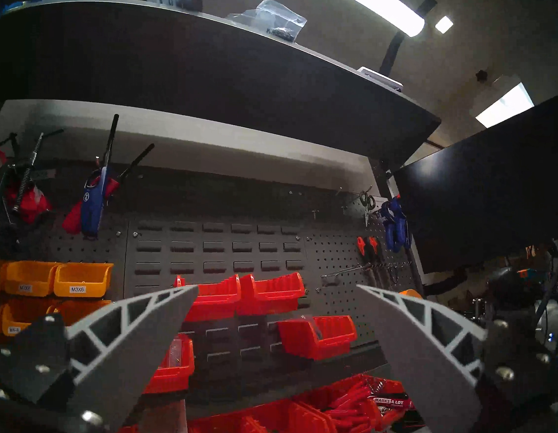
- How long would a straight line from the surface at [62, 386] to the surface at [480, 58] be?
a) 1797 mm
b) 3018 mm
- b
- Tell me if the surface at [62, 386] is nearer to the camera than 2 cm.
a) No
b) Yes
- a
